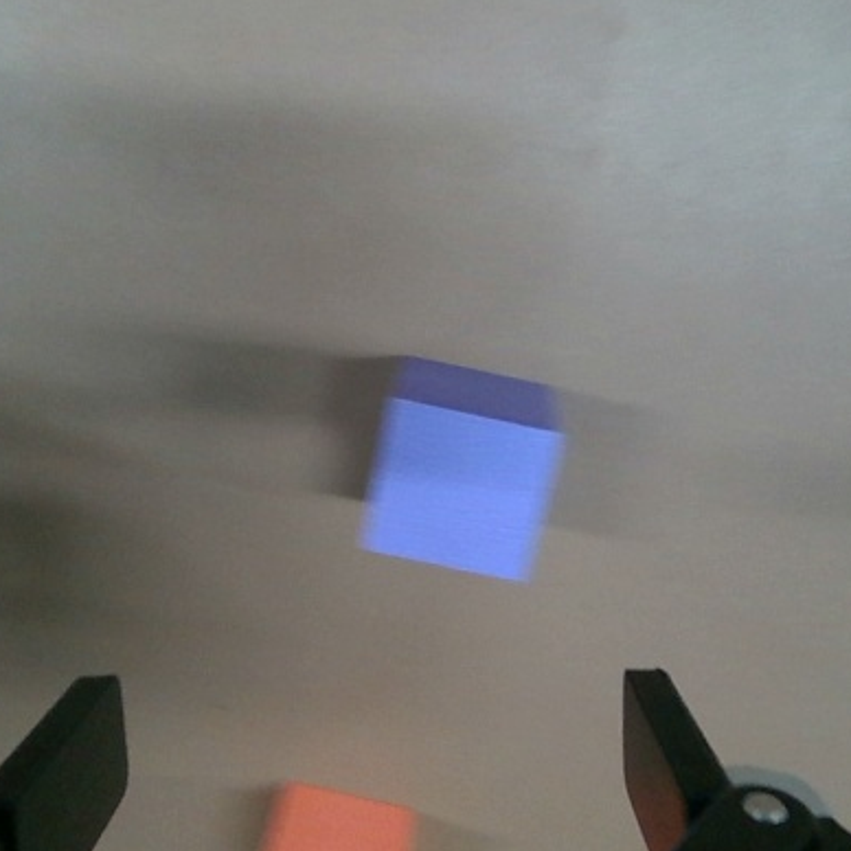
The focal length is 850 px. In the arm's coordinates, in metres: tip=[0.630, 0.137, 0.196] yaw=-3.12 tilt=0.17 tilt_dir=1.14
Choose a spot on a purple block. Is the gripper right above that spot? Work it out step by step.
Purple block: at (468, 488)
Spot straight below the gripper: (426, 444)
Offset right in the image ≈ 0.015 m
Offset up in the image ≈ -0.015 m
Image right, in the arm's axes = (cos(yaw), sin(yaw)) = (cos(-3.12), sin(-3.12)) = (-1.000, -0.022)
Image up, in the arm's axes = (-sin(yaw), cos(yaw)) = (0.022, -1.000)
Move = offset right × image right + offset up × image up = 0.015 × (-1.000, -0.022) + (-0.015) × (0.022, -1.000) = (-0.015, 0.015) m
New position = tip + move = (0.630, 0.137) + (-0.015, 0.015) = (0.615, 0.152) m
Distance to move = √((-0.015)² + 0.015²) = 0.021 m
Lined up (within 0.02 m)? 0.021 ≥ 0.02, so no
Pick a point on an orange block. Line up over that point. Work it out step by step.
Orange block: at (341, 845)
Spot straight below the gripper: (426, 444)
Offset right in the image ≈ -0.044 m
Offset up in the image ≈ -0.210 m
Image right, in the arm's axes = (cos(yaw), sin(yaw)) = (cos(-3.12), sin(-3.12)) = (-1.000, -0.022)
Image up, in the arm's axes = (-sin(yaw), cos(yaw)) = (0.022, -1.000)
Move = offset right × image right + offset up × image up = -0.044 × (-1.000, -0.022) + (-0.210) × (0.022, -1.000) = (0.039, 0.211) m
New position = tip + move = (0.630, 0.137) + (0.039, 0.211) = (0.669, 0.348) m
Distance to move = √(0.039² + 0.211²) = 0.215 m
Lined up before moving (within 0.02 m)? 0.215 ≥ 0.02, so no
